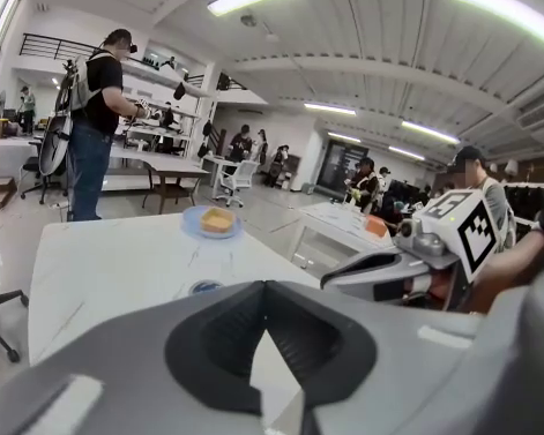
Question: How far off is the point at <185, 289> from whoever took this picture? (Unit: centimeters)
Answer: Estimated at 38cm.

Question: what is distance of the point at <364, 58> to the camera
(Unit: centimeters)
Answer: About 178cm from the camera.

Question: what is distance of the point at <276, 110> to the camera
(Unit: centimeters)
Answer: The depth is 500cm.

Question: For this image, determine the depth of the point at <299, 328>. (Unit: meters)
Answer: Around 0.08m.

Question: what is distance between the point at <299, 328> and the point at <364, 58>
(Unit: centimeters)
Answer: I get 318cm.

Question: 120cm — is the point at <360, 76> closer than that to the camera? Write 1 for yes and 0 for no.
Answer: 0

